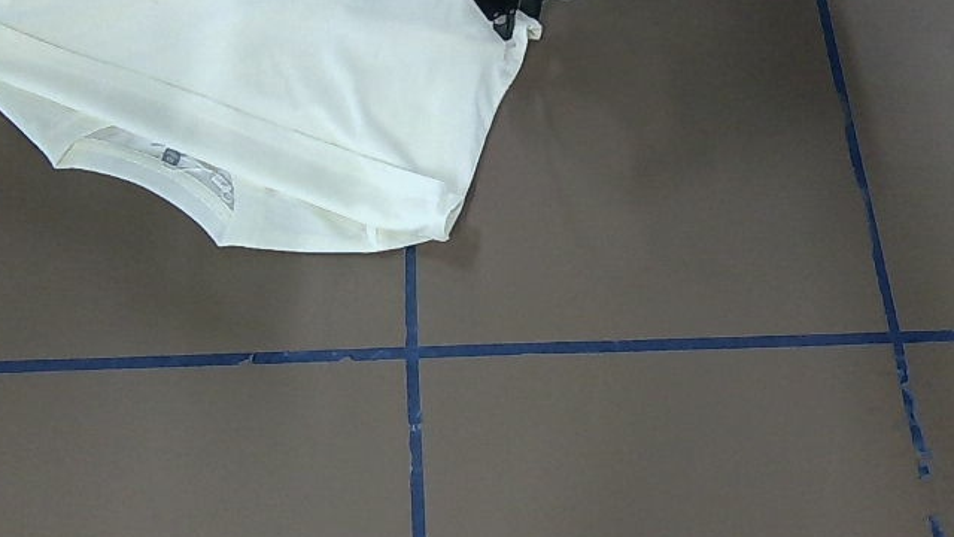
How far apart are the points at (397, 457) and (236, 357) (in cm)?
15.2
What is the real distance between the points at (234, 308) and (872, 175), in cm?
56.9
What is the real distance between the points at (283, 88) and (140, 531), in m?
0.391
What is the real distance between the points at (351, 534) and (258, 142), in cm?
34.2
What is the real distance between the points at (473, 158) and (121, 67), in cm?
32.6
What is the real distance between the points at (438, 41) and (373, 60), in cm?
6.2
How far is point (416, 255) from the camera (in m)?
0.872
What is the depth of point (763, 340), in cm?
85.1
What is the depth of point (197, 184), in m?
0.894
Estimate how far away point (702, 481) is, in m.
0.801
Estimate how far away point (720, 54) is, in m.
0.970
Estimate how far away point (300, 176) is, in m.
0.896
